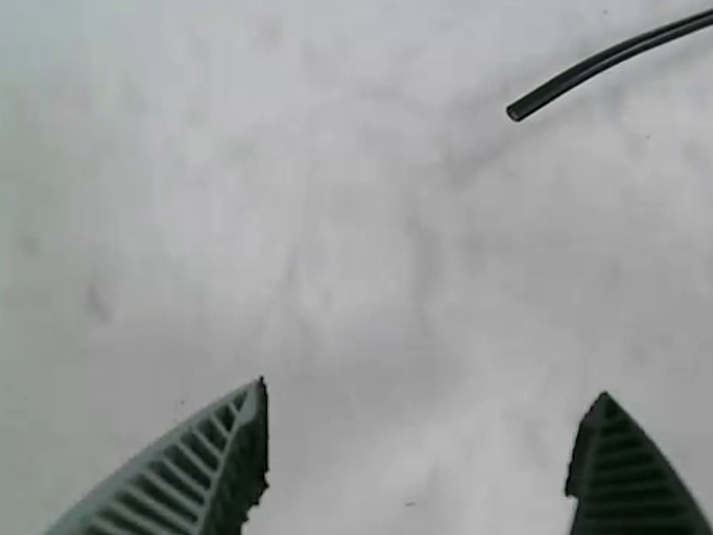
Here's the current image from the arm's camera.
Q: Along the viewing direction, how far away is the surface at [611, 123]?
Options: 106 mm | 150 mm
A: 150 mm
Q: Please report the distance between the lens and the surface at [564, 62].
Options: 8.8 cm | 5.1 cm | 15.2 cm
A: 15.2 cm
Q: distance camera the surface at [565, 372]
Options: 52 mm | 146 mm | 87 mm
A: 146 mm
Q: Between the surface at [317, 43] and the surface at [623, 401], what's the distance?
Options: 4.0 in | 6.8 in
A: 4.0 in
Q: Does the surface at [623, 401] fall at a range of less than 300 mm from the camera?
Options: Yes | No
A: Yes
